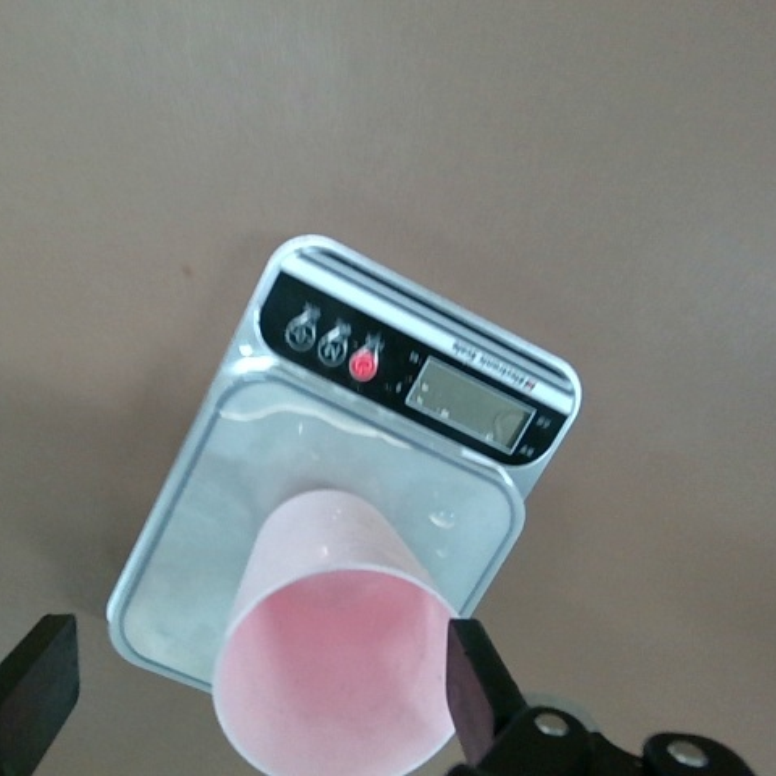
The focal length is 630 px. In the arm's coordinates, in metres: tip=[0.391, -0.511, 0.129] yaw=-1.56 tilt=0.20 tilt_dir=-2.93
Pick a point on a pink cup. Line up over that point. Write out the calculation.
Pink cup: at (358, 720)
Spot straight below the gripper: (265, 591)
Offset right in the picture ≈ 0.027 m
Offset up in the picture ≈ -0.051 m
Picture right, in the arm's axes = (cos(yaw), sin(yaw)) = (cos(-1.56), sin(-1.56)) = (0.011, -1.000)
Picture up, in the arm's axes = (-sin(yaw), cos(yaw)) = (1.000, 0.011)
Move = offset right × picture right + offset up × picture up = 0.027 × (0.011, -1.000) + (-0.051) × (1.000, 0.011) = (-0.051, -0.028) m
New position = tip + move = (0.391, -0.511) + (-0.051, -0.028) = (0.340, -0.539) m
Length of the move = √((-0.051)² + (-0.028)²) = 0.058 m
Lined up before moving (within 0.02 m)? 0.058 ≥ 0.02, so no
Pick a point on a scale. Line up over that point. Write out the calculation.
Scale: at (358, 383)
Spot straight below the gripper: (265, 591)
Offset right in the picture ≈ 0.038 m
Offset up in the picture ≈ 0.036 m
Picture right, in the arm's axes = (cos(yaw), sin(yaw)) = (cos(-1.56), sin(-1.56)) = (0.011, -1.000)
Picture up, in the arm's axes = (-sin(yaw), cos(yaw)) = (1.000, 0.011)
Move = offset right × picture right + offset up × picture up = 0.038 × (0.011, -1.000) + 0.036 × (1.000, 0.011) = (0.036, -0.038) m
New position = tip + move = (0.391, -0.511) + (0.036, -0.038) = (0.427, -0.549) m
Length of the move = √(0.036² + (-0.038)²) = 0.052 m
Lined up before moving (within 0.02 m)? 0.052 ≥ 0.02, so no
